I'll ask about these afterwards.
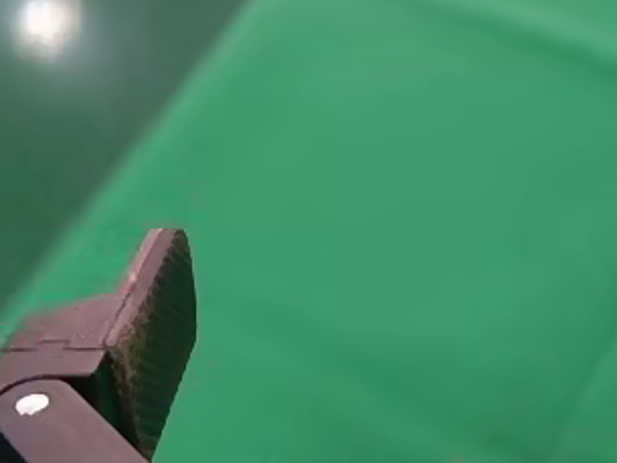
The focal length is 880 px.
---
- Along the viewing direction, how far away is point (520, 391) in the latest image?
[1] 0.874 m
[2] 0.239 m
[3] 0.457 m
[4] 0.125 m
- [3] 0.457 m
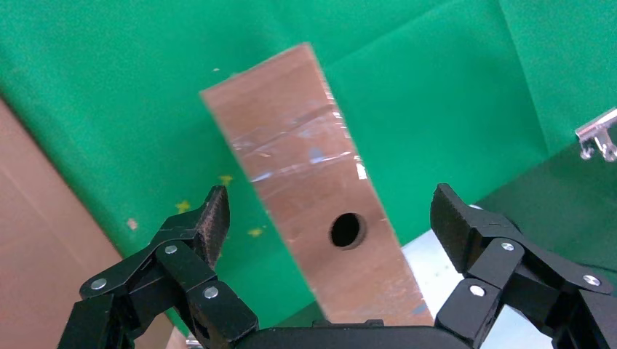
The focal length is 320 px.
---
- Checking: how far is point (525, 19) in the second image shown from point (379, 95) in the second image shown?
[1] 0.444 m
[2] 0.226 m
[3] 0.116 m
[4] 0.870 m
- [2] 0.226 m
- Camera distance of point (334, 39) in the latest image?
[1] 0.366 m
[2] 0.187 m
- [1] 0.366 m
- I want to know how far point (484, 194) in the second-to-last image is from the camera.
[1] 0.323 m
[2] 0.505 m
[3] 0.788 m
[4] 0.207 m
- [2] 0.505 m
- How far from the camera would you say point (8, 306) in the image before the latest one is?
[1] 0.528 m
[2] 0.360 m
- [1] 0.528 m
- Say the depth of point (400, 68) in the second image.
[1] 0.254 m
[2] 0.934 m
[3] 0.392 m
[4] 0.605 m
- [3] 0.392 m
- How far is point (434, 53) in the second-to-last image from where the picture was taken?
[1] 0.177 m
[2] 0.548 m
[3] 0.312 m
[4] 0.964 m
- [2] 0.548 m
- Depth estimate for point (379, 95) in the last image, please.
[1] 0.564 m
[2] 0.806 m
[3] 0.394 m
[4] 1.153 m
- [3] 0.394 m
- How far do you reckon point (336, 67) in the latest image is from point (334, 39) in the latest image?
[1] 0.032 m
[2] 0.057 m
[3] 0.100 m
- [1] 0.032 m
